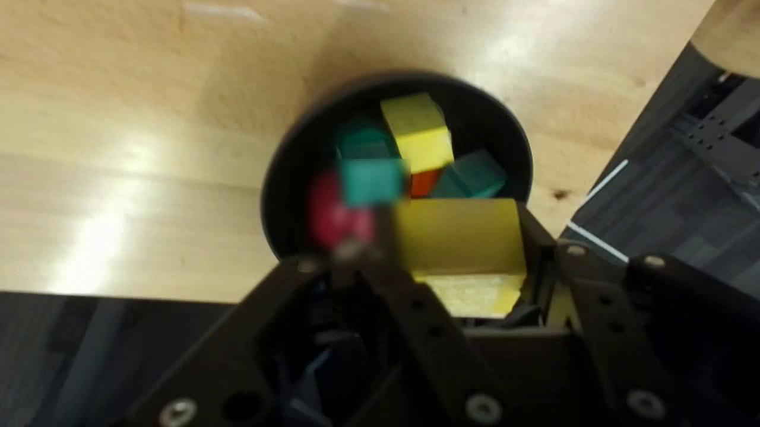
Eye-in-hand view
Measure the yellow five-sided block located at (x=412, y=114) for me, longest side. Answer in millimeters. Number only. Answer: 50
